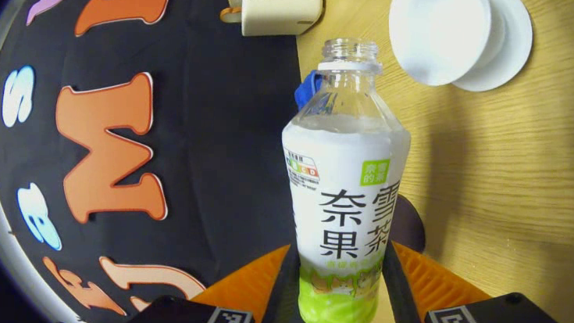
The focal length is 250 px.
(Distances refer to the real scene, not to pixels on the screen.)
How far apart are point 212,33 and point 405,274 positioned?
27.68 inches

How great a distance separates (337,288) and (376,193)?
0.235 feet

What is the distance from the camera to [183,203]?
1.883ft

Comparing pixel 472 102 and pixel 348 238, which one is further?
pixel 472 102

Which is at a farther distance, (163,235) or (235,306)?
(163,235)

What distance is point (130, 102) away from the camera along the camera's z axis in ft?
1.70

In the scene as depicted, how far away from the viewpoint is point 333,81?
0.340ft

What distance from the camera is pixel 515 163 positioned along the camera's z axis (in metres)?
0.12

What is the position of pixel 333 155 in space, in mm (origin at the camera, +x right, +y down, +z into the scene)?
(17, -3, 90)

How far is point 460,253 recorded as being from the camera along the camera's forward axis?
194 millimetres

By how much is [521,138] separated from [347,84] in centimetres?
13.9

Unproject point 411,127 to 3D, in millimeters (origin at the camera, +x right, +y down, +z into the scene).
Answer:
(137, -42, 249)

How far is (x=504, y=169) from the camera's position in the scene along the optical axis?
13.7 cm

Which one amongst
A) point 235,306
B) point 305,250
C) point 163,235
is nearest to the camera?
point 235,306

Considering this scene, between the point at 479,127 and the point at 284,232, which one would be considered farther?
the point at 284,232

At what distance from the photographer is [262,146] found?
24.31 inches

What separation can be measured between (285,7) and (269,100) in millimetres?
281

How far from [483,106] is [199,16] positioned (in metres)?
0.71

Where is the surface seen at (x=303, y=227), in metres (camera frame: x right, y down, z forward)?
(0.007, 0.037, 0.117)

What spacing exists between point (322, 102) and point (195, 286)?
70.5 cm

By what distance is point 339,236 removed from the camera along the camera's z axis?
10.6 cm

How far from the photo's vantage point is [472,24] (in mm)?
86

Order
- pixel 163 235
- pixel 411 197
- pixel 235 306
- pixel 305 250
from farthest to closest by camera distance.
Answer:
pixel 163 235
pixel 411 197
pixel 305 250
pixel 235 306
